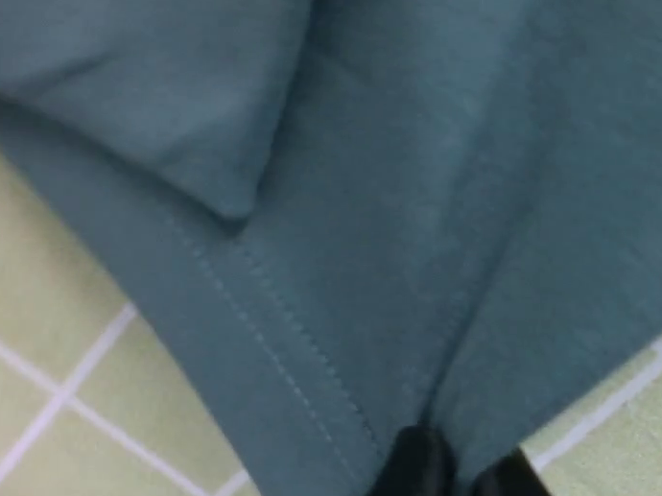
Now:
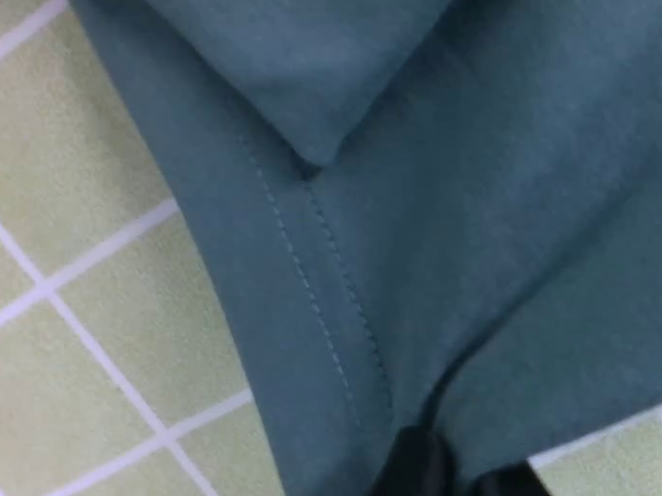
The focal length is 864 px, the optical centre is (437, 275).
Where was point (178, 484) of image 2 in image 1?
out of view
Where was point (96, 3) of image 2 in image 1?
[12, 124]
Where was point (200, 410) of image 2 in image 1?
[234, 472]
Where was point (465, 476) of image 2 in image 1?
on the gripper
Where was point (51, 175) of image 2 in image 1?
[30, 292]
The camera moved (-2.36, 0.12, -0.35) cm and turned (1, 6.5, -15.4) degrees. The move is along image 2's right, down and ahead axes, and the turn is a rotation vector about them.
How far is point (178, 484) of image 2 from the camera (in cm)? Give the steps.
Match in image 1: out of view, so can't triangulate
Estimated depth ≈ 18.7 cm
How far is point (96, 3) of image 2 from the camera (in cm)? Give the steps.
Match in image 1: (12, 124)
Lens distortion: small
Without the rotation = (12, 124) rotated by (-1, -6.5, 15.4) degrees = (-56, 3)
Shift in x = -56 - 96 = -152 px
Pixels from centre = -56 - 437 = -493 px
Depth = (focal length × move right - pixels from centre × move ahead) / shift = (864 × (-2.36) - (-493) × (-0.35)) / (-152) = (-2039.04 - 172.55) / (-152) = -2211.59 / (-152) = 14.5 cm
